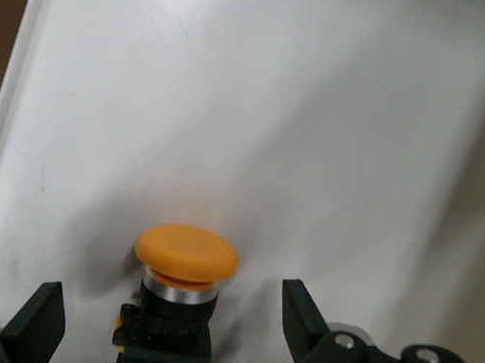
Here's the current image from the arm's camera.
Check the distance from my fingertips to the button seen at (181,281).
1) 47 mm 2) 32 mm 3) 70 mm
2

